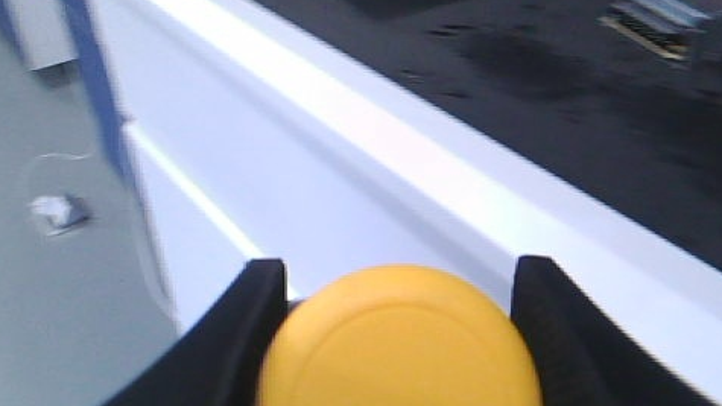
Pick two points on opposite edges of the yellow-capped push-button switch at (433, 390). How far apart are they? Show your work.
Actual span ≈ 3.6 cm
Edge pixels: (259, 390), (538, 390)
Span in the image = 538 - 259 = 279 px
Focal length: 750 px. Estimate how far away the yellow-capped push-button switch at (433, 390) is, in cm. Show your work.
Distance from the camera = focal length × actual span / span in the image = 750 × 3.6 / 279 = 9.7 cm
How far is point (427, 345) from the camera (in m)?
0.099
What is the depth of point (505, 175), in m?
0.382
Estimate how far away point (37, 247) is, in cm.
181.7
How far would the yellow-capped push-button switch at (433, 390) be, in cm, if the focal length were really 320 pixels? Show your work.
Distance from the camera = focal length × actual span / span in the image = 320 × 3.6 / 279 = 4.1 cm
